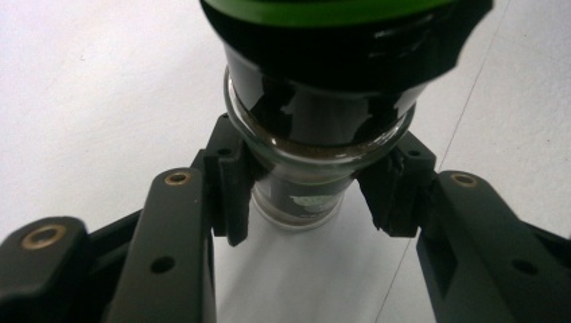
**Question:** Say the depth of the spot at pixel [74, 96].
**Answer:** 0.152 metres

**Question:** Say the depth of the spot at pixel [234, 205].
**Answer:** 0.070 metres

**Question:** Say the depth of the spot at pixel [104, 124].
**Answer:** 0.146 metres

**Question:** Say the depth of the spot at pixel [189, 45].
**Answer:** 0.168 metres

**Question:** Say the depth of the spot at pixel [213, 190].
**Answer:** 0.069 metres

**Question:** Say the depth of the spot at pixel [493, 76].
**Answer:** 0.166 metres

